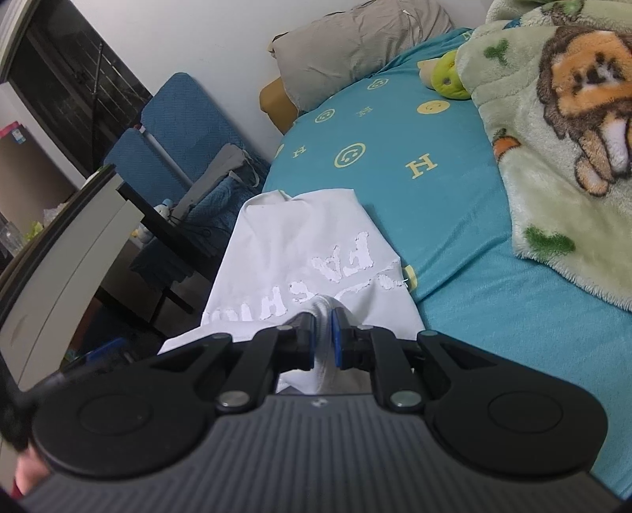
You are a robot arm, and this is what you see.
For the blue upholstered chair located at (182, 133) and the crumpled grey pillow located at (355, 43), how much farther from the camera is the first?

399 mm

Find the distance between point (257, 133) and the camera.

1314 mm

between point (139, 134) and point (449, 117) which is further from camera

point (139, 134)

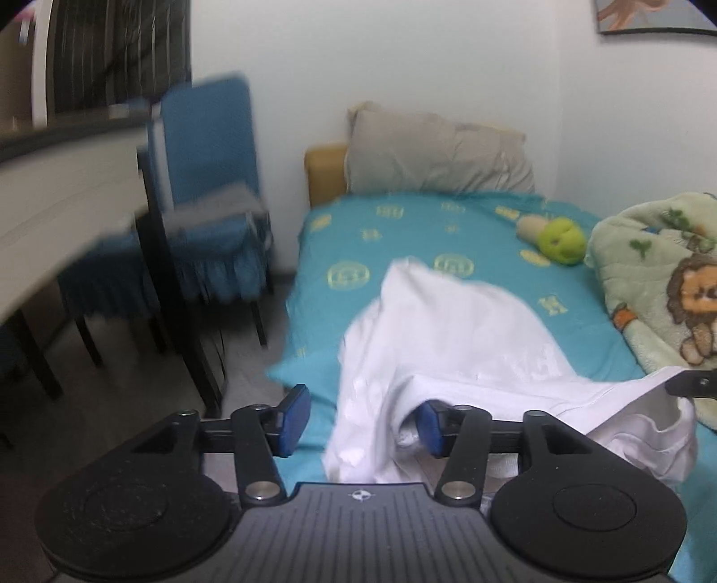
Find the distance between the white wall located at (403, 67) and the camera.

1015 mm

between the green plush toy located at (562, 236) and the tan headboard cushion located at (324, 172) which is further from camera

the tan headboard cushion

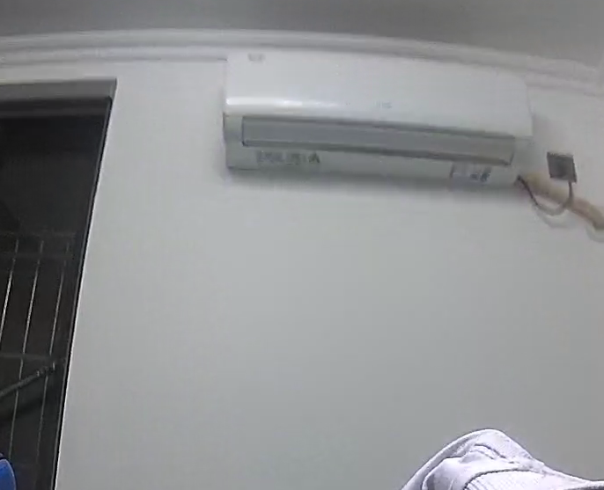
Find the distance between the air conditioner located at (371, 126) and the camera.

1694 mm

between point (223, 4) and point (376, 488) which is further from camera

point (223, 4)

